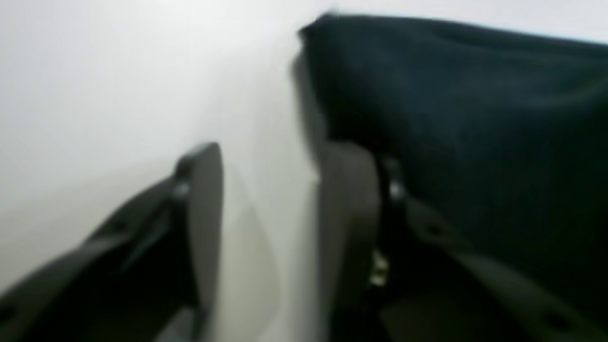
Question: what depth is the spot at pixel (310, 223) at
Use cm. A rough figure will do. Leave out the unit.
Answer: 12

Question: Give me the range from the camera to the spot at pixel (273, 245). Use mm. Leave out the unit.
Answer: 115

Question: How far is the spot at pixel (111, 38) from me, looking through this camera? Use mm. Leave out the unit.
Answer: 107

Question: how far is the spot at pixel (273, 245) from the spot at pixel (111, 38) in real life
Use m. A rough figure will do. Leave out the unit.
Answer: 0.07

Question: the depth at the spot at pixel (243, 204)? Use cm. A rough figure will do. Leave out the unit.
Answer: 11

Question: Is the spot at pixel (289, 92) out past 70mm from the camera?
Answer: Yes.

